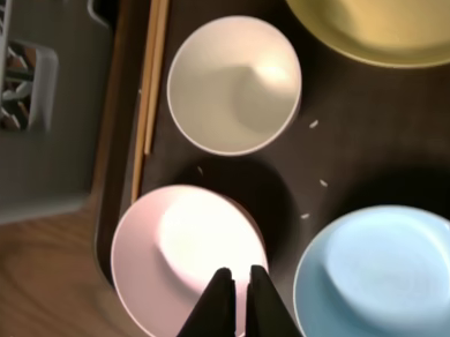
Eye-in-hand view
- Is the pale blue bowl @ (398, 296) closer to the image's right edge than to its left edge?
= yes
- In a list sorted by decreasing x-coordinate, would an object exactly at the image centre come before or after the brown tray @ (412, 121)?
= after
